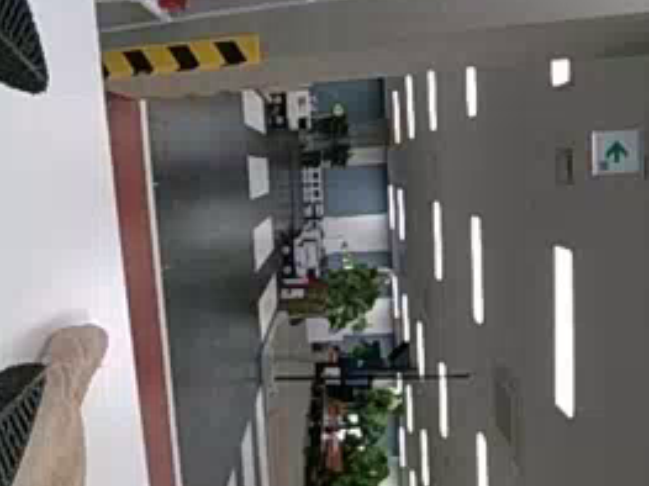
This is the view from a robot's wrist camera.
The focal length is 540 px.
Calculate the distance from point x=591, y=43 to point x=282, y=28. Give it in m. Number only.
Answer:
1.355
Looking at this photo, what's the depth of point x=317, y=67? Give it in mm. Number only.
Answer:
2386
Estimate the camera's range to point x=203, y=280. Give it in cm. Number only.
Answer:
429.5
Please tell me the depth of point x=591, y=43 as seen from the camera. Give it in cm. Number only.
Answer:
240.8
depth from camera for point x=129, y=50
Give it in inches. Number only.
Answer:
79.8
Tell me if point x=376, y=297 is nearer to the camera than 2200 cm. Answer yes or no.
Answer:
Yes
